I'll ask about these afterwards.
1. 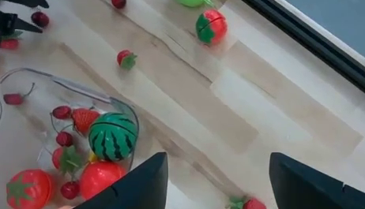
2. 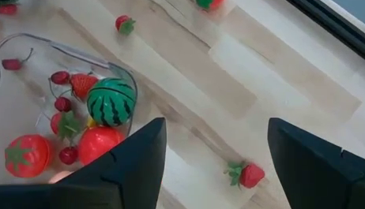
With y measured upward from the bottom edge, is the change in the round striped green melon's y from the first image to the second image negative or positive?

Positive.

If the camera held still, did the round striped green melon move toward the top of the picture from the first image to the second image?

Yes.

